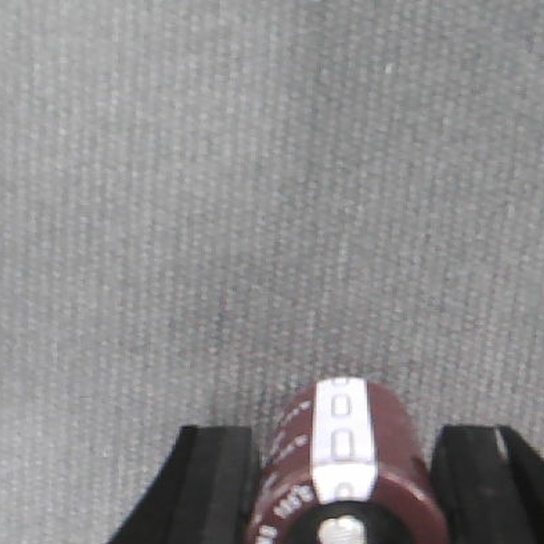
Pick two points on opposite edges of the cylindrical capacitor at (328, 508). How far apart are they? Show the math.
Actual span ≈ 2.5 cm
Opposite edges: (254, 508), (439, 508)
Span in pixels = 439 − 254 = 185 px
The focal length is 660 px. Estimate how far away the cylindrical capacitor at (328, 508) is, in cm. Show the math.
Distance from the camera = focal length × actual span ÷ span in pixels = 660 × 2.5 ÷ 185 = 8.9 cm
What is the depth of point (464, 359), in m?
0.130
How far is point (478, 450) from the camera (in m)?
0.103
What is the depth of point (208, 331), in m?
0.127
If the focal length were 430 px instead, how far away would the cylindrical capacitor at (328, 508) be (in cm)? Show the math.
Distance from the camera = focal length × actual span ÷ span in pixels = 430 × 2.5 ÷ 185 = 5.8 cm
